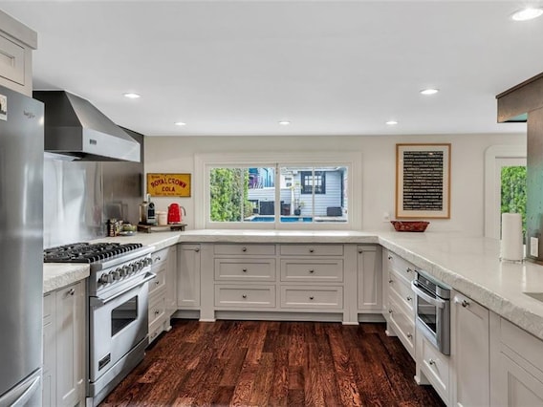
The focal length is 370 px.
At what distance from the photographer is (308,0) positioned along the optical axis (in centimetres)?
139

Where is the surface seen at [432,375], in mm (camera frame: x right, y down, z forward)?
(1022, 1095, 2348)

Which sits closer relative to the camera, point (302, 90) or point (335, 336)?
point (302, 90)

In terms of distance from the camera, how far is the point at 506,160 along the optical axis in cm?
440

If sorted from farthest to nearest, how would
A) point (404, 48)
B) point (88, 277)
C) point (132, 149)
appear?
1. point (132, 149)
2. point (88, 277)
3. point (404, 48)

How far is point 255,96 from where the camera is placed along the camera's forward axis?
8.93ft

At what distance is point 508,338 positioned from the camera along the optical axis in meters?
1.52

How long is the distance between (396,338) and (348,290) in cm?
65

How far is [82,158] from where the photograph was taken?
2928 mm

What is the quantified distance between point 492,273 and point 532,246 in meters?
0.63

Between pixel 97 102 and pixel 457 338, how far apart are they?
295 centimetres

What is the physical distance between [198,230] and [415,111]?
275cm

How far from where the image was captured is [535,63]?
2.05 meters

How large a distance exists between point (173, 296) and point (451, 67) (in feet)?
10.7

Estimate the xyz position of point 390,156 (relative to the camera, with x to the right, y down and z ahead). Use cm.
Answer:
(145, -58, 451)

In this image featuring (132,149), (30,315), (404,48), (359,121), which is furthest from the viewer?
(359,121)

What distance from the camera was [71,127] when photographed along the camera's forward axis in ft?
7.83

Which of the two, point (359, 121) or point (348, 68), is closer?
point (348, 68)

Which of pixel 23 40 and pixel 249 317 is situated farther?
pixel 249 317

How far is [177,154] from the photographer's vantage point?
469 centimetres

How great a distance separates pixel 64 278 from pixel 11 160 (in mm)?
881

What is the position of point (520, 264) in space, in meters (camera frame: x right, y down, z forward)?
(1.49, 0.36, 2.22)

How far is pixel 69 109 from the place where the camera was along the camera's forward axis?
8.13 ft
